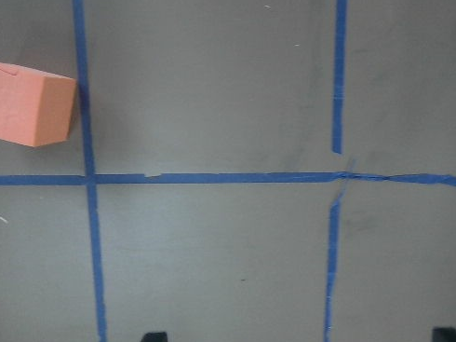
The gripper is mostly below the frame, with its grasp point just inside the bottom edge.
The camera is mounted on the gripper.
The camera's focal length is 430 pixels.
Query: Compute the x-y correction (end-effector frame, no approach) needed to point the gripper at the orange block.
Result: Left: 21.8 centimeters, then up: 10.3 centimeters
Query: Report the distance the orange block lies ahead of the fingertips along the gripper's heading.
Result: 20.5 centimeters
